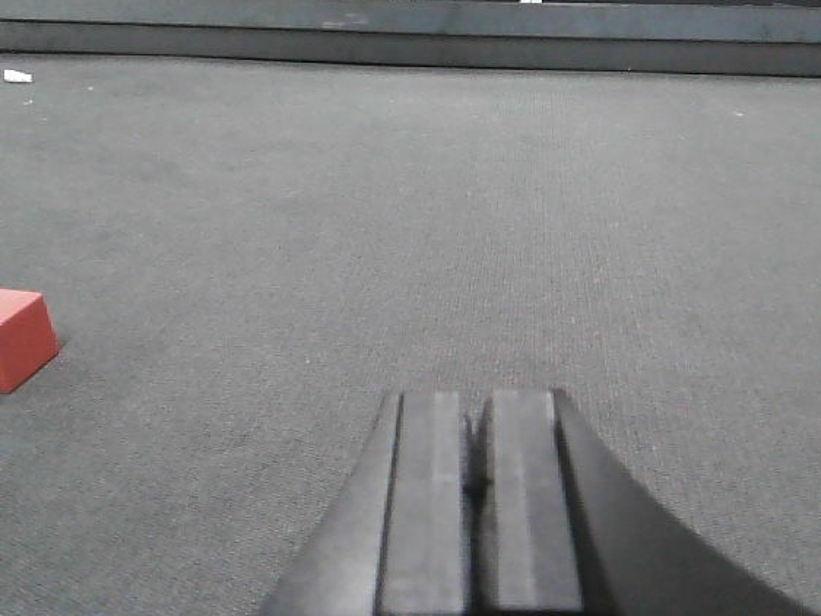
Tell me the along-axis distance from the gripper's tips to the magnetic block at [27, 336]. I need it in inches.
8.1 in
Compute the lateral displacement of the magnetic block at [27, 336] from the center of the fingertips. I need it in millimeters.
206 mm to the left
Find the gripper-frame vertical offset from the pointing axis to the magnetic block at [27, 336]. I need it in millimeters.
94 mm down
